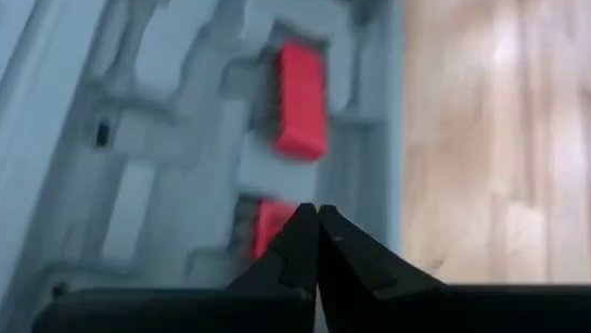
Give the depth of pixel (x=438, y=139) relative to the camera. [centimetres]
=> ~19.0 cm
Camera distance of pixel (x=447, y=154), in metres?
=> ~0.190 m
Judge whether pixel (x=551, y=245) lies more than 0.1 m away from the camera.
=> yes
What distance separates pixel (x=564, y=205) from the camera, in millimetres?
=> ~222 mm
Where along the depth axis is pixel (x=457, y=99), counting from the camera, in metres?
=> ~0.205 m
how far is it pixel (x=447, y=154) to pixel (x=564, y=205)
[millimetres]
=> ~98 mm
